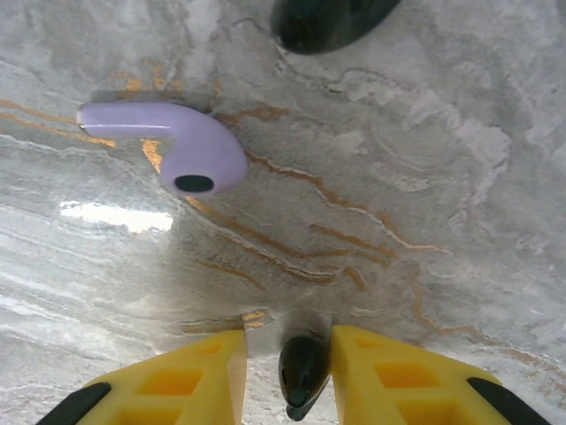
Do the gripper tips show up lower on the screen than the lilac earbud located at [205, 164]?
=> yes
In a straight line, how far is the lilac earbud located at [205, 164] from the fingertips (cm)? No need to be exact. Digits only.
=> 6
